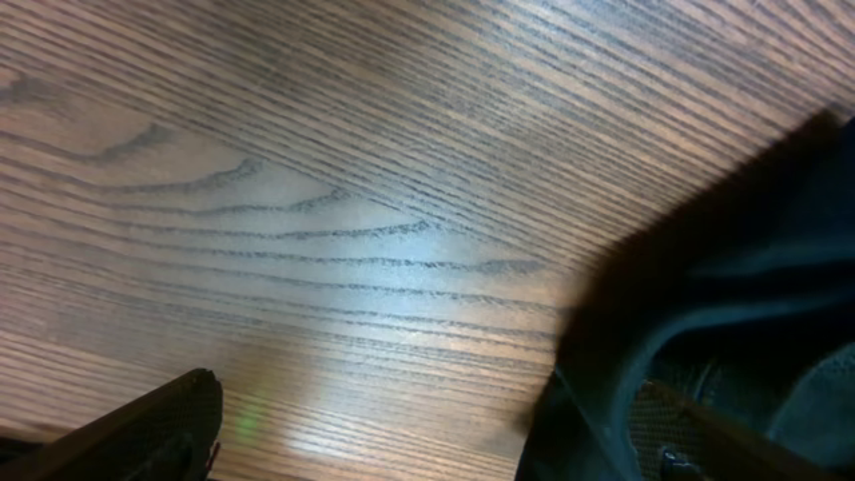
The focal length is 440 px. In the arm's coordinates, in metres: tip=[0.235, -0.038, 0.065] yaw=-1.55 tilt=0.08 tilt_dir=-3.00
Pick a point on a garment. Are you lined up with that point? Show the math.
Garment: pixel (677, 275)
Where the gripper would land: (425, 227)
Offset right in the picture ≈ 0.102 m
Offset up in the picture ≈ -0.022 m
Picture right, in the arm's axes = (cos(yaw), sin(yaw)) = (cos(-1.55), sin(-1.55)) = (0.021, -1.000)
Picture up, in the arm's axes = (-sin(yaw), cos(yaw)) = (1.000, 0.021)
Move = offset right * picture right + offset up * picture up = 0.102 * (0.021, -1.000) + (-0.022) * (1.000, 0.021) = (-0.020, -0.102) m
Target = tip + move = (0.235, -0.038) + (-0.020, -0.102) = (0.215, -0.140) m
Distance to move = sqrt((-0.020)^2 + (-0.102)^2) = 0.104 m
Lined up (within 0.02 m)? 0.104 >= 0.02, so no
